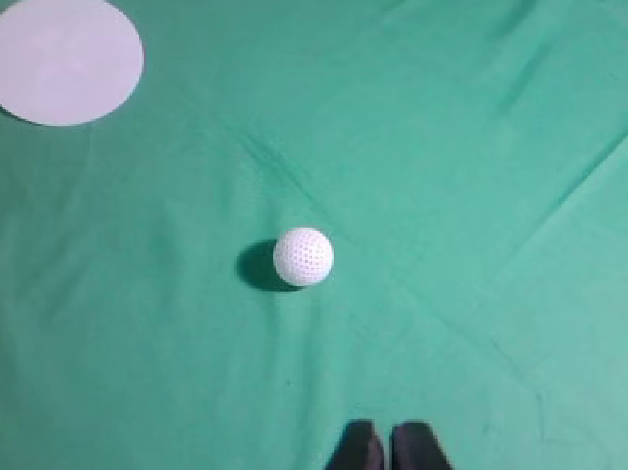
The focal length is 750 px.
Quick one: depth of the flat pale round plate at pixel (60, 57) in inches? Roughly 25.0 inches from the viewpoint.
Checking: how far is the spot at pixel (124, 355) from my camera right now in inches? That's 20.0 inches.
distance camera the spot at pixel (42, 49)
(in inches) I'd estimate 25.2 inches.
